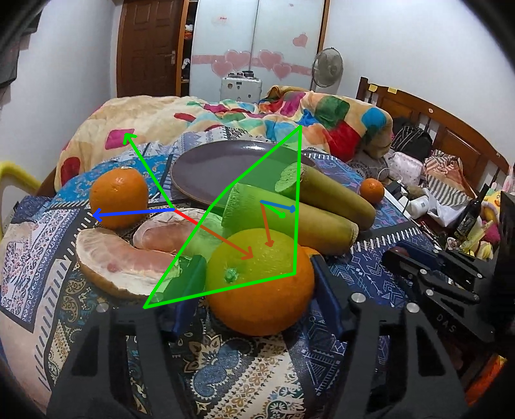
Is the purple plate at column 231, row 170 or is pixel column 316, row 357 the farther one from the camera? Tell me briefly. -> The purple plate at column 231, row 170 is more distant.
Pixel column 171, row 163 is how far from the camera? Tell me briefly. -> It's about 27.9 centimetres away.
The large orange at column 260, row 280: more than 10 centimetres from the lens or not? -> Nope.
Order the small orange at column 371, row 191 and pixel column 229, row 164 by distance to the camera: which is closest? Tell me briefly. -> That would be the small orange at column 371, row 191.
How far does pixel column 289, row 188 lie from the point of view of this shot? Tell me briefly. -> Depth: 14.9 centimetres.
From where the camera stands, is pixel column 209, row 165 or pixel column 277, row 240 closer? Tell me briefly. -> Going with pixel column 277, row 240.
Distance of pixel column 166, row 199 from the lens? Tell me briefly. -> 20.7 centimetres from the camera.
